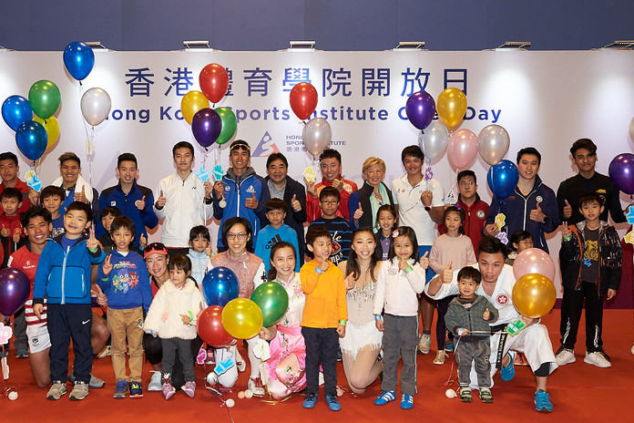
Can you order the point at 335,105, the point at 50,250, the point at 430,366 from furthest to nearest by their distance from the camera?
1. the point at 335,105
2. the point at 430,366
3. the point at 50,250

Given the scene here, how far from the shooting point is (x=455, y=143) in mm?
5881

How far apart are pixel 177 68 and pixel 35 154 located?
231 cm

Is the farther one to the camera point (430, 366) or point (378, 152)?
point (378, 152)

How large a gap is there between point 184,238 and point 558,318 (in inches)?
169

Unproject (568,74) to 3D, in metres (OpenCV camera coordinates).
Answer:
(2.99, -1.63, 7.46)

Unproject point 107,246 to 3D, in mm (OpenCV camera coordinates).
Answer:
(-1715, 288, 4929)

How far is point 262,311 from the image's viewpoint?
3.84m

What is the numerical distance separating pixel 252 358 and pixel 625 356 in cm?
328

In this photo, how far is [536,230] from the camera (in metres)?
5.34

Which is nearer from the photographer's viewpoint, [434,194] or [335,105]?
[434,194]

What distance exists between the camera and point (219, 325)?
3835 mm

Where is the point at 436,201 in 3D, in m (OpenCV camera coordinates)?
(1.05, -0.09, 5.45)

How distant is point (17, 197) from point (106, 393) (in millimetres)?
1987

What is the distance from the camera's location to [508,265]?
4.52 meters

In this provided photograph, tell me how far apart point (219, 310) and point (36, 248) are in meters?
1.66

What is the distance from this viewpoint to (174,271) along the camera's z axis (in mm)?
4176

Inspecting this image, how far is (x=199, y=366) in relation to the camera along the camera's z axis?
192 inches

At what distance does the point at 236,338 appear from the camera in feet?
13.0

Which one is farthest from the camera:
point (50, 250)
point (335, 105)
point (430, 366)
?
point (335, 105)

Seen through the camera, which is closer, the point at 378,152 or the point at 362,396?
the point at 362,396

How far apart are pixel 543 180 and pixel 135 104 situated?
493 cm

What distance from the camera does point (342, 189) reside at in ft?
18.1
